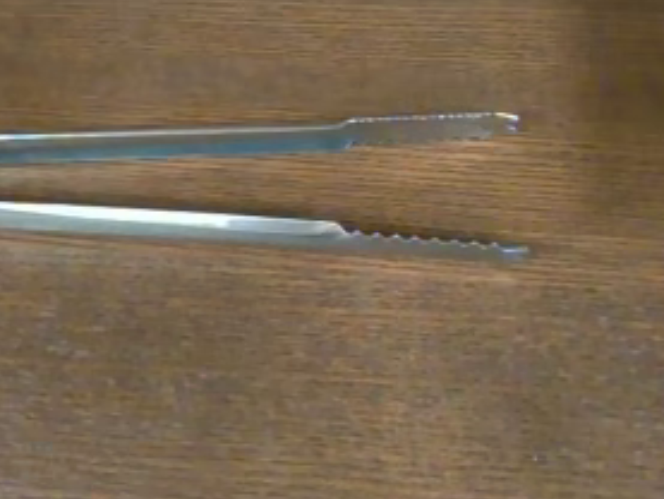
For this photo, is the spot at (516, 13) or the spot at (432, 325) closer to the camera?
spot at (432, 325)

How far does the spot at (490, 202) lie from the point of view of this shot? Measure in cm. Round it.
22

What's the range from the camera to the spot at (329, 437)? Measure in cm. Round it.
19

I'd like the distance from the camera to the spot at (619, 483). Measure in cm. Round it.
18

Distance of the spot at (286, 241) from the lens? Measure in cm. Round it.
22

